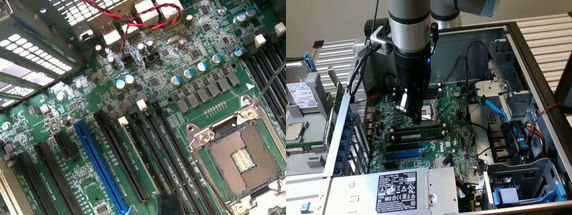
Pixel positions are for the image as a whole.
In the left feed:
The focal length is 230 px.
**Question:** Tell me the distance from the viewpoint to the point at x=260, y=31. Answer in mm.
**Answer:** 207 millimeters.

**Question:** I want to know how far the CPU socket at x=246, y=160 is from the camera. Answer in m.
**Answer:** 0.206 meters.

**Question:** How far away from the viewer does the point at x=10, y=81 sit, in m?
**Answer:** 0.175 meters.

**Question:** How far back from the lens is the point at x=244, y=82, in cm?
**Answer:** 21.0 centimeters.

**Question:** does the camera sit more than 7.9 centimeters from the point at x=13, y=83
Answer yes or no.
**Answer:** Yes.

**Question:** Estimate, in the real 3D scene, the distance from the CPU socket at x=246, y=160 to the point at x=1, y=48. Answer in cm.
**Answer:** 20.4 centimeters.

